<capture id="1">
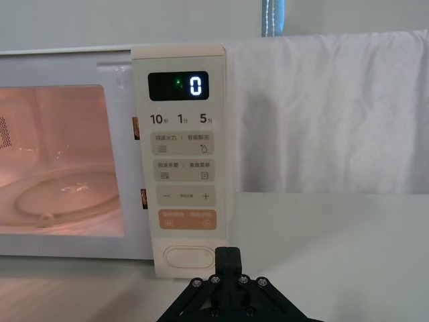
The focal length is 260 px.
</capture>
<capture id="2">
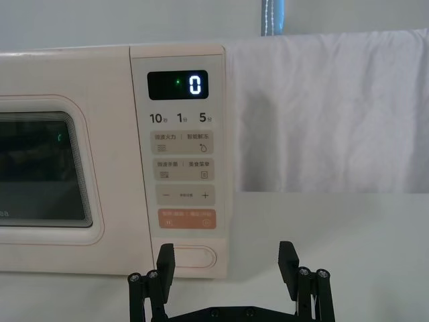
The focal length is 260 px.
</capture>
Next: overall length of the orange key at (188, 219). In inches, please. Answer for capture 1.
2.3 inches
